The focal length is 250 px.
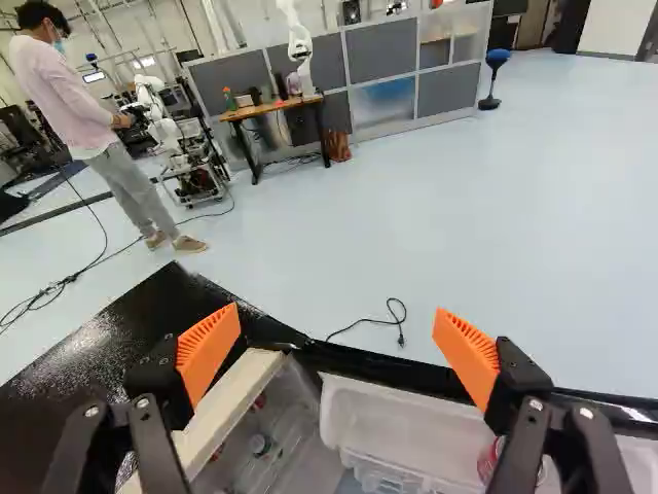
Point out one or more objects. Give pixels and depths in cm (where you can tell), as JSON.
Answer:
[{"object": "black cable", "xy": [370, 320]}, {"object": "wooden desk", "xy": [269, 107], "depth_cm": 255.3}]

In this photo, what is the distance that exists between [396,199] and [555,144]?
181.0 centimetres

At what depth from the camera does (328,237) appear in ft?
6.33

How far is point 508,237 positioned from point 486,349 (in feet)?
5.90

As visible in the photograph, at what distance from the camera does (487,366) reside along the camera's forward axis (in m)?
0.12

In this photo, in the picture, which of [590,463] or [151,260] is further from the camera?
[151,260]

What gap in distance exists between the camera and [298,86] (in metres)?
2.65

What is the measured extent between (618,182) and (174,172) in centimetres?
386.2

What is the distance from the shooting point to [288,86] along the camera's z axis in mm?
2716

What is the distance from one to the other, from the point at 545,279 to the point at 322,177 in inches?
86.83

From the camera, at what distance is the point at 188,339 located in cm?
14.1

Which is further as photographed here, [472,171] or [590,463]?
[472,171]

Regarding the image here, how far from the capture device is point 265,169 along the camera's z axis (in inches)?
128.36

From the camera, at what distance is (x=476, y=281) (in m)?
1.39

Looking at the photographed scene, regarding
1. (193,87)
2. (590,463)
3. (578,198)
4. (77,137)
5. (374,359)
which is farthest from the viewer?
(193,87)

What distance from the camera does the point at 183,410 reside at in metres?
0.12

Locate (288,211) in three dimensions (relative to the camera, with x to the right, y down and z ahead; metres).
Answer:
(-0.489, -0.448, 2.339)

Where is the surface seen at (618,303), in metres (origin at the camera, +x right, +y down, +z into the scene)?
(1.344, 0.212, 1.161)
